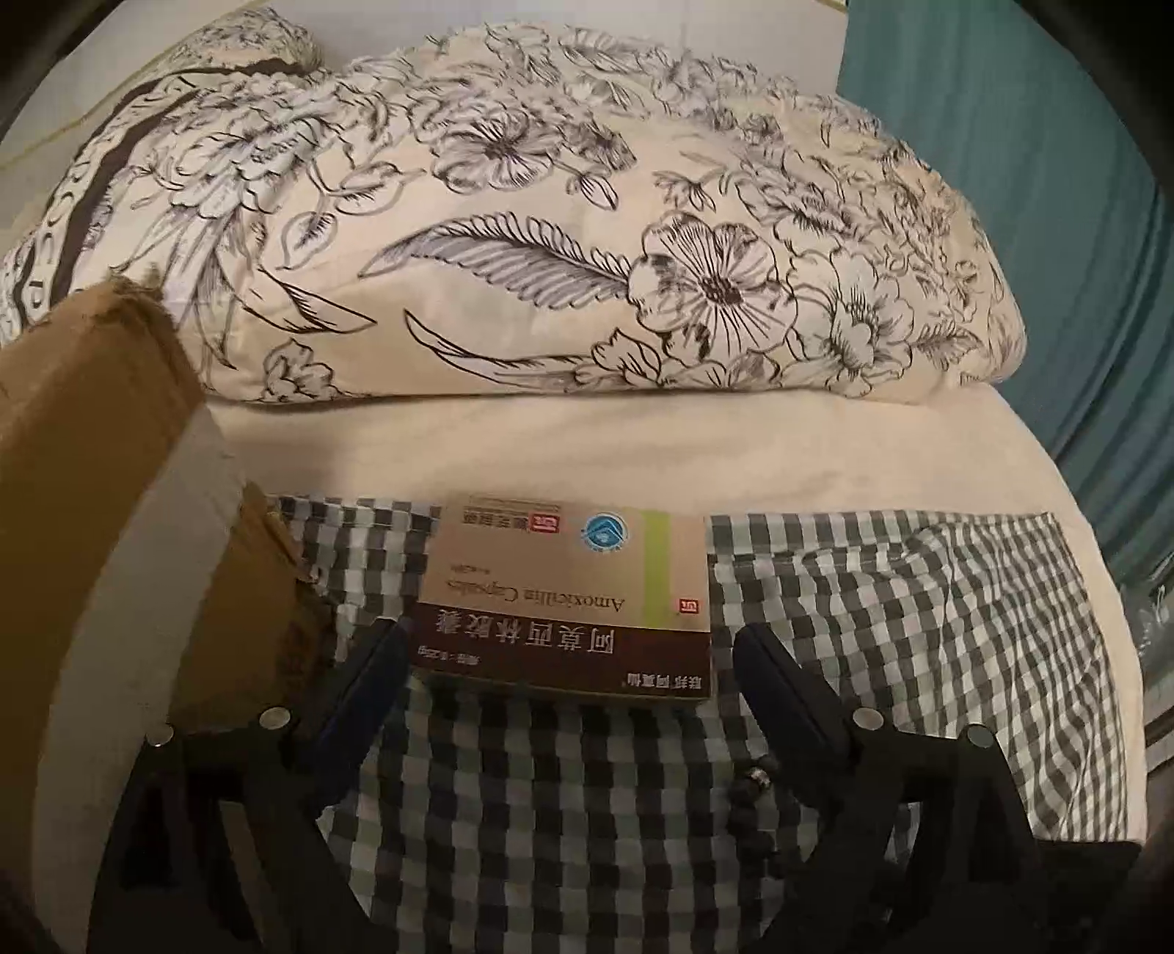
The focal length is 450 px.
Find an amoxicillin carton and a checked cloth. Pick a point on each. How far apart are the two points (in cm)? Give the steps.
Amoxicillin carton: at (563, 595), depth ≈ 15.3 cm
Checked cloth: at (916, 623), depth ≈ 16.5 cm
Offset across the image ≈ 17.0 cm
Depth offset = 16.5 - 15.3 = 1.2 cm
Total distance = sqrt(offset across the image^2 + depth offset^2) = sqrt(17.0^2 + 1.2^2) = 17.0 cm
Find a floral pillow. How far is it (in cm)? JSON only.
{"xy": [587, 244], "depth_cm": 20.1}
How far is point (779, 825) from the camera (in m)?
0.13
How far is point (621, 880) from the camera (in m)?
0.11
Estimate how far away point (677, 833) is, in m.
0.13
